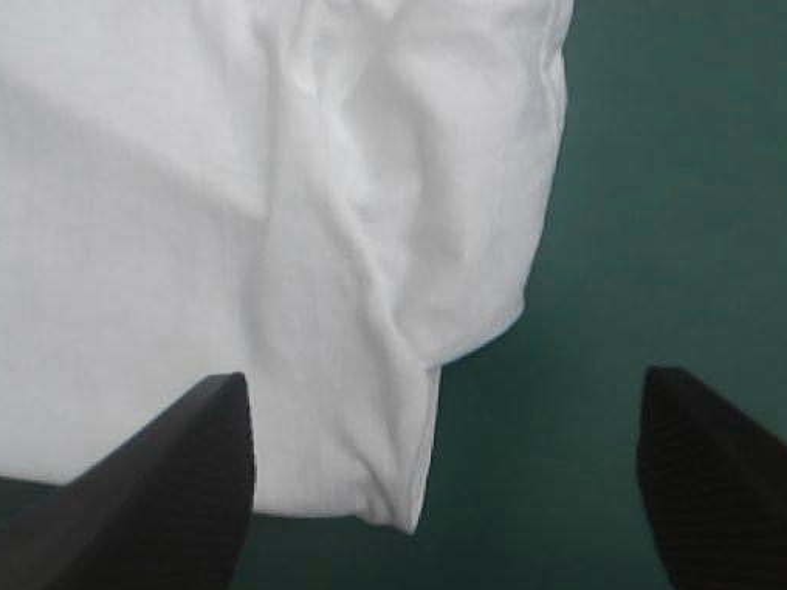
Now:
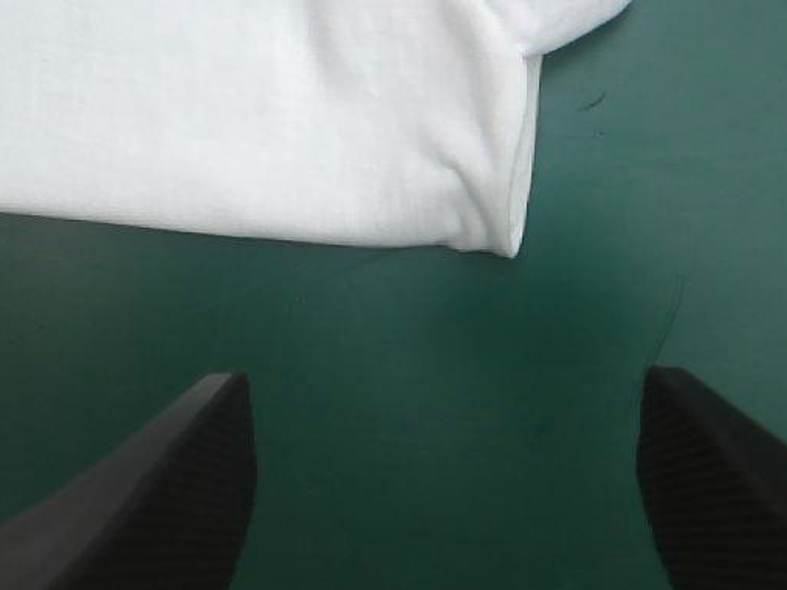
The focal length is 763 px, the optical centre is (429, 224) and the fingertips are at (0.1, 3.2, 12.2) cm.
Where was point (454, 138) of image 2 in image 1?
[365, 434]
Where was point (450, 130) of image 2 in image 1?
[361, 426]
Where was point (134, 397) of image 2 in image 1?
out of view
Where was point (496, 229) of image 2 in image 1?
[397, 513]
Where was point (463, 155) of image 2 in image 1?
[372, 451]
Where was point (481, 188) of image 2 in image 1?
[386, 482]
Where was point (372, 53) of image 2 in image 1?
[297, 345]
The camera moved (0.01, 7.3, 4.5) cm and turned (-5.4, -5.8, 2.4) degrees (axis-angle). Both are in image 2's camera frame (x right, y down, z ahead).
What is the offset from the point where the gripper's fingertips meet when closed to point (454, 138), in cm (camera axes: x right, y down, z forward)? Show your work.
In image 1: (365, 434)
Lens distortion: small
With the camera's turn undone = (365, 434) rotated by (5.4, 5.8, -2.4) degrees = (450, 359)
Parallax in y = 359 - 138 = 221 px
Pixels from centre = 359 - 224 = 135 px
Depth = (focal length * move down - pixels from centre * move ahead) / parallax = (763 * 7.3 - 135 * 4.5) / 221 = (5569.9 - 607.5) / 221 = 4962.4 / 221 = 22.5 cm
Right of the camera = (x - centre x) * depth / focal length = (454 - 429) * 22.5 / 763 = 0.7 cm
Down from the camera = (y - centre y) * depth / focal length = (138 - 224) * 22.5 / 763 = -2.5 cm
Offset = (right, down, depth) - fingertips = (0.7, -2.5, 22.5) - (0.1, 3.2, 12.2) = (0.6, -5.7, 10.3) cm
Would closing now pinch that exact spot? no
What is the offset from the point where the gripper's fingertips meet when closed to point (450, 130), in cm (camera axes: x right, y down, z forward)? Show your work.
In image 1: (361, 426)
Lens distortion: small
With the camera's turn undone = (361, 426) rotated by (5.4, 5.8, -2.4) degrees = (446, 351)
Parallax in y = 351 - 130 = 221 px
Pixels from centre = 351 - 224 = 127 px
Depth = (focal length * move down - pixels from centre * move ahead) / parallax = (763 * 7.3 - 127 * 4.5) / 221 = (5569.9 - 571.5) / 221 = 4998.4 / 221 = 22.6 cm
Right of the camera = (x - centre x) * depth / focal length = (450 - 429) * 22.6 / 763 = 0.6 cm
Down from the camera = (y - centre y) * depth / focal length = (130 - 224) * 22.6 / 763 = -2.8 cm
Offset = (right, down, depth) - fingertips = (0.6, -2.8, 22.6) - (0.1, 3.2, 12.2) = (0.5, -6.0, 10.4) cm
Would closing now pinch that exact spot? no
